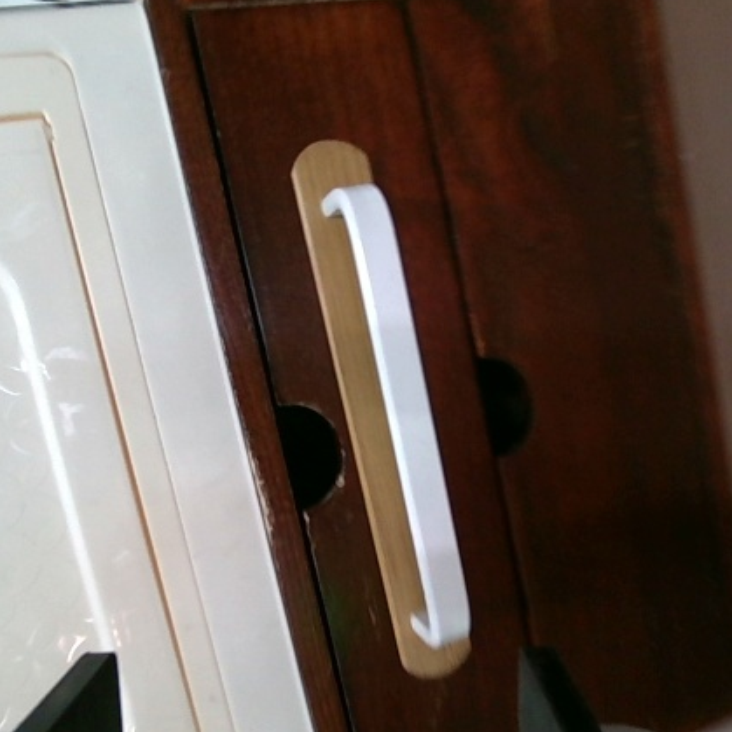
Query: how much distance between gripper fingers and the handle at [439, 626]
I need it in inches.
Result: 3.3 inches
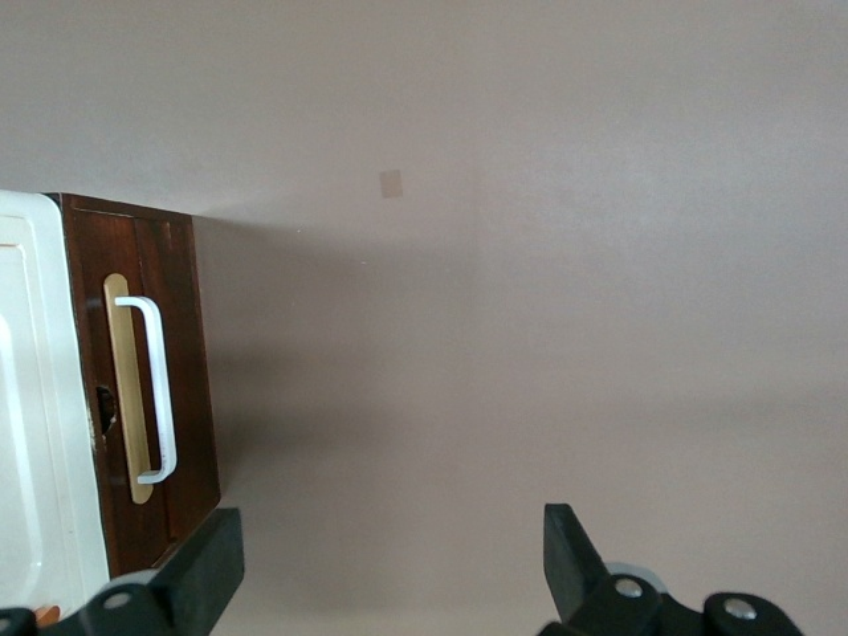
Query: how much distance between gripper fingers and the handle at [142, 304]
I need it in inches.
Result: 14.6 inches
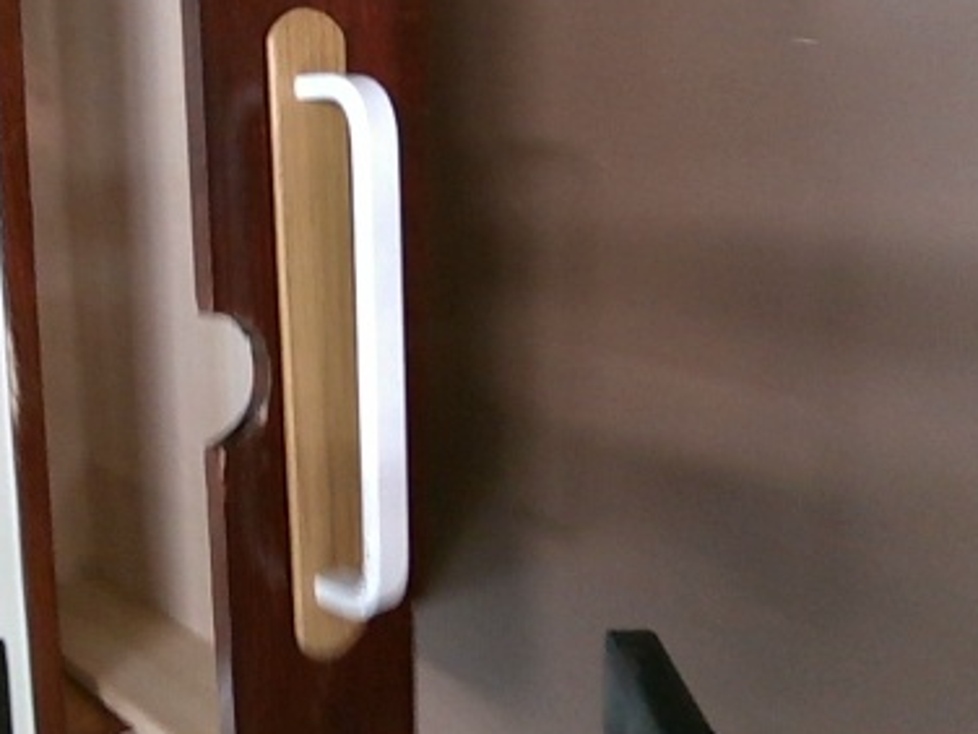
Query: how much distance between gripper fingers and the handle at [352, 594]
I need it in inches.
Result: 6.6 inches
